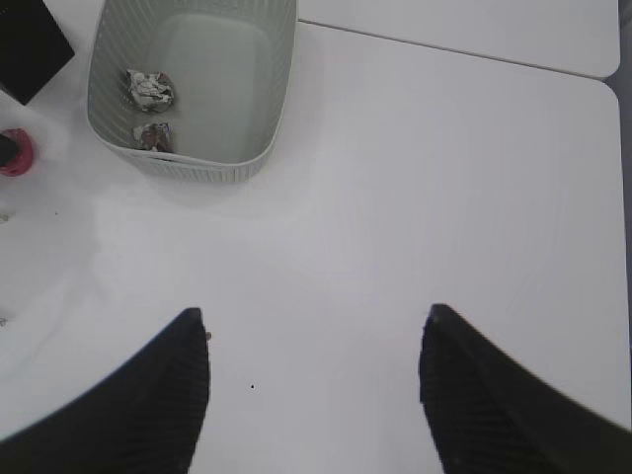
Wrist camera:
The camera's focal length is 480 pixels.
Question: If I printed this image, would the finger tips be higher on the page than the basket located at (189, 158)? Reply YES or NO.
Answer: NO

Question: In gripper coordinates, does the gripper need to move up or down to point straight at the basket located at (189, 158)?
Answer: down

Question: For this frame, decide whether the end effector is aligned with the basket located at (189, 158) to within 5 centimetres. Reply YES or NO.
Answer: NO

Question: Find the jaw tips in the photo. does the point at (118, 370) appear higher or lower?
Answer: lower

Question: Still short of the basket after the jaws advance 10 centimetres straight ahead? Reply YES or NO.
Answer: YES

